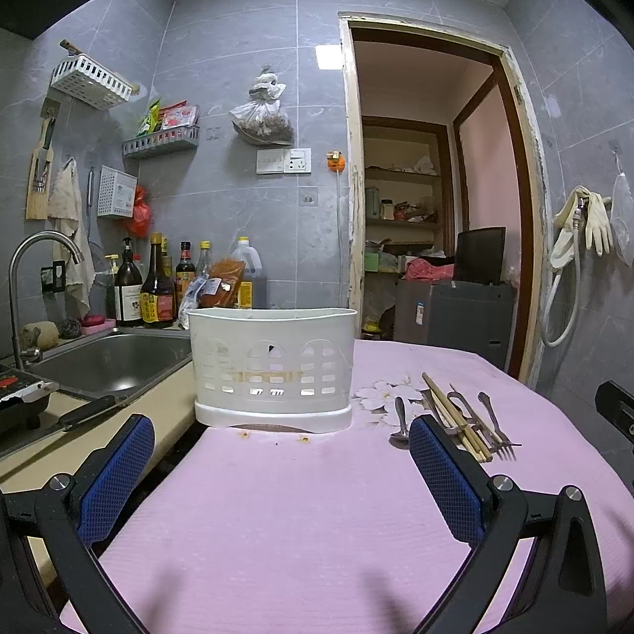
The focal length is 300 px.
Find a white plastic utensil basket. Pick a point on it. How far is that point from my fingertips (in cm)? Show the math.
Where the fingertips would meet: pixel (277, 409), depth ≈ 13.1 cm
White plastic utensil basket: pixel (264, 366), depth ≈ 30.8 cm
Ahead = object depth - fingertip depth = 30.8 - 13.1 = 17.7 cm
Right of the fingertips ≈ -1.4 cm
Down from the fingertips ≈ 0.2 cm
Distance = sqrt(ahead^2 + right^2 + down^2) = sqrt(17.7^2 + (-1.4)^2 + 0.2^2) = 17.8 cm
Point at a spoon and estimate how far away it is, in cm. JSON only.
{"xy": [398, 440], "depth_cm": 28.8}
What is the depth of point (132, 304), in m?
0.79
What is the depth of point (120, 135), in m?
0.77
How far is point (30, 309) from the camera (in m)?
0.56
